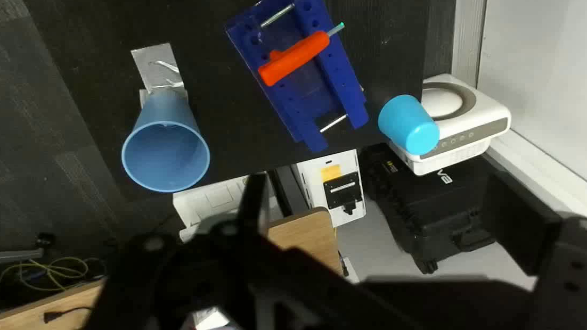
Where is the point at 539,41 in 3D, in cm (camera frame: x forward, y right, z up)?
(110.5, 72.2, 36.4)

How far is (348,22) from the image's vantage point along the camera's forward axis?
20.94 inches

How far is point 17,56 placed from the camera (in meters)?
1.324

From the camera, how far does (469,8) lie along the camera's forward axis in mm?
1364

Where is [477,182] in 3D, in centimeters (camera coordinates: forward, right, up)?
(140.4, 68.3, -6.6)

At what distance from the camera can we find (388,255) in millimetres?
1607

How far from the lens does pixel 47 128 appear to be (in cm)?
147.3

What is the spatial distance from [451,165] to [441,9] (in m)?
0.583

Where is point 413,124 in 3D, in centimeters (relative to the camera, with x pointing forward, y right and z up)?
(57.5, 18.0, 6.0)

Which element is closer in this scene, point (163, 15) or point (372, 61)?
point (163, 15)

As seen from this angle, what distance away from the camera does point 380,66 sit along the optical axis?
0.579 metres

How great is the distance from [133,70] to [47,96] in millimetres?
1116

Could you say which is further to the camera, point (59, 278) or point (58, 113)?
point (59, 278)

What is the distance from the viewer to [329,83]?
1.795 ft

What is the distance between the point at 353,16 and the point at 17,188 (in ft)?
5.223

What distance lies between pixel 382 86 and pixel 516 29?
2.828 feet

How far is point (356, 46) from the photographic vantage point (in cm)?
55.3

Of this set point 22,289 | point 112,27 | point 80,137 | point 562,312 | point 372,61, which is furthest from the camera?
point 22,289

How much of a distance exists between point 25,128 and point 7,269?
680mm

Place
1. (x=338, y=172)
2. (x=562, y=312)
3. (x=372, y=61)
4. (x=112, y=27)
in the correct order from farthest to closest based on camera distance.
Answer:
(x=338, y=172) → (x=372, y=61) → (x=112, y=27) → (x=562, y=312)

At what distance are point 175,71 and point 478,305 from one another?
19.84 inches

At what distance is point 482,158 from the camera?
147.5 cm

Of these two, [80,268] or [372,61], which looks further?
[80,268]
